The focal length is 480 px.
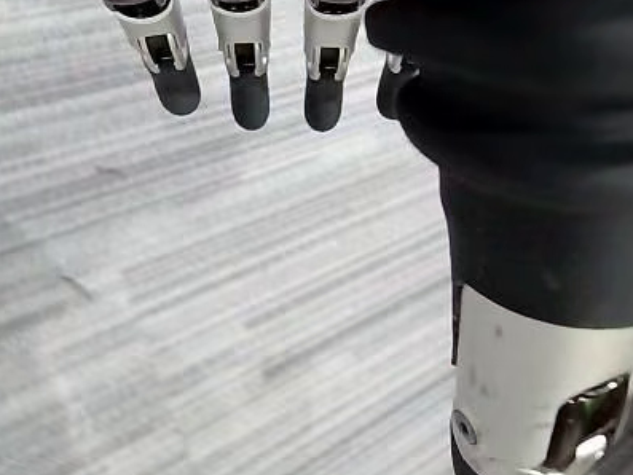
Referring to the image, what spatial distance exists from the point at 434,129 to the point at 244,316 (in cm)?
55.8

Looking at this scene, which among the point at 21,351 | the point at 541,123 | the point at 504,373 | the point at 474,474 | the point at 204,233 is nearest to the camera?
the point at 541,123

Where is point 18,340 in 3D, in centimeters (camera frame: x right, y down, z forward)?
(-31.6, 10.9, 49.5)

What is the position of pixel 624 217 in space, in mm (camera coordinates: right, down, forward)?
(39, -3, 63)

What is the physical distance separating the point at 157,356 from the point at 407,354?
359 mm

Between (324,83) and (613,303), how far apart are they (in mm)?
129

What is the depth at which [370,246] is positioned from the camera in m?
0.690

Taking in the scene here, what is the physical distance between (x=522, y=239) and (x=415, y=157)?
0.682 m

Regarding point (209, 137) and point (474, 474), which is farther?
point (209, 137)

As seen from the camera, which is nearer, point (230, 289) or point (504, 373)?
point (504, 373)

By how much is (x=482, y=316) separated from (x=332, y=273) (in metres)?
0.577

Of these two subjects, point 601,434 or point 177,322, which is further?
point 177,322

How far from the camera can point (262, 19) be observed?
0.148 m

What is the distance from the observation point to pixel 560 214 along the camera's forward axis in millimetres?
66

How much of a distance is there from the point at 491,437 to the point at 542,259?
4.7cm

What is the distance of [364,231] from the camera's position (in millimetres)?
687

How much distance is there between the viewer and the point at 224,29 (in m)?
0.152

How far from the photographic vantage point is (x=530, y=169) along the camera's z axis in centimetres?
6.2

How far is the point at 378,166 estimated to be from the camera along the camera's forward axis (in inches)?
27.68

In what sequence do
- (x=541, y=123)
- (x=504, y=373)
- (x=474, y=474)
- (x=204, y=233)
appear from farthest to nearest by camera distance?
(x=204, y=233)
(x=474, y=474)
(x=504, y=373)
(x=541, y=123)

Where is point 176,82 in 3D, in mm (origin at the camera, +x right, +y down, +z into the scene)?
(-48, -53, 162)

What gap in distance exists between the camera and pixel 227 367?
594 millimetres

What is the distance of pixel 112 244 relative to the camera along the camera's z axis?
53.9cm
